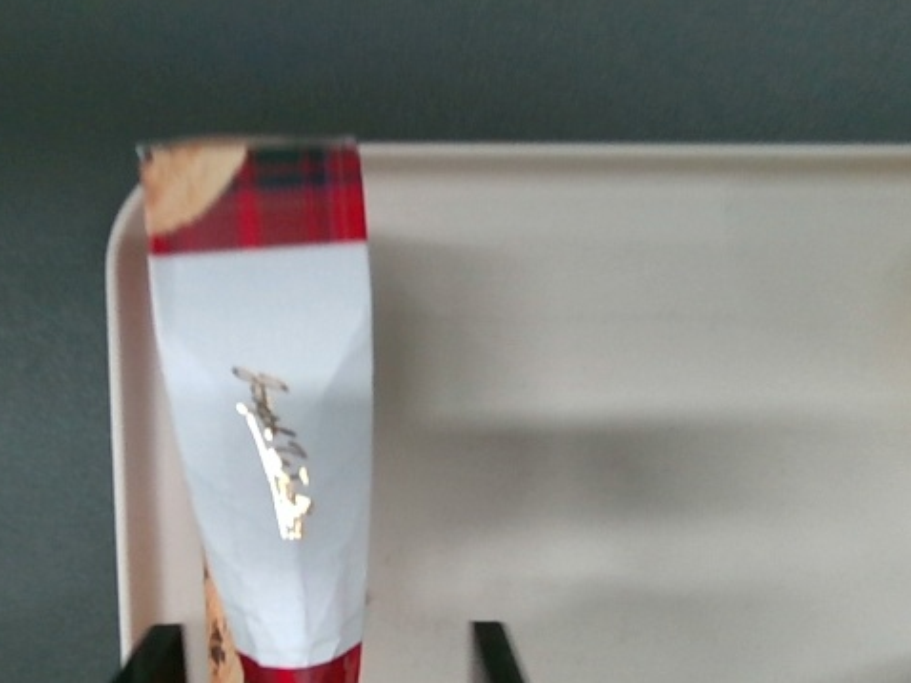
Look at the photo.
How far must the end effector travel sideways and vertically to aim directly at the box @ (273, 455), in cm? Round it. Translate 0 cm left and 5 cm up.
